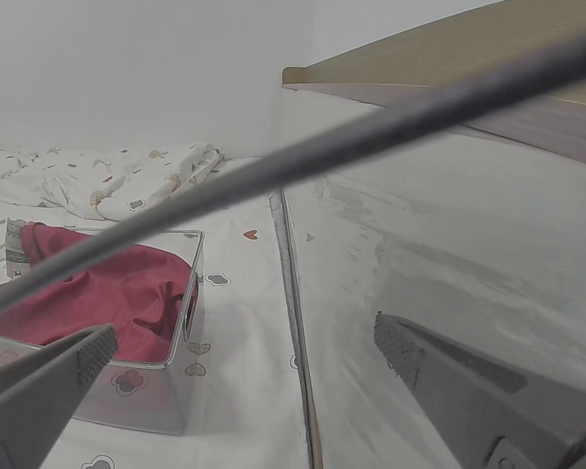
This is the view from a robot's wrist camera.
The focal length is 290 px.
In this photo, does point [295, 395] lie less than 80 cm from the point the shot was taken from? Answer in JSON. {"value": true}
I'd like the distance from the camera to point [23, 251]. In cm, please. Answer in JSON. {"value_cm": 33.3}
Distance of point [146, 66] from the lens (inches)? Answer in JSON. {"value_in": 41.4}
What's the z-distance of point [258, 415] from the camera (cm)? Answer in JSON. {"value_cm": 32.1}
